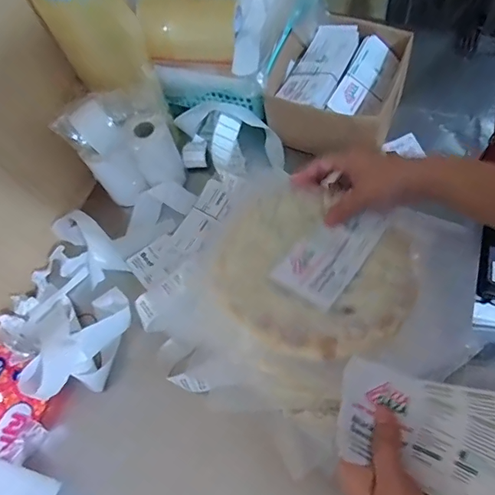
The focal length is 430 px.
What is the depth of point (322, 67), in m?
0.643
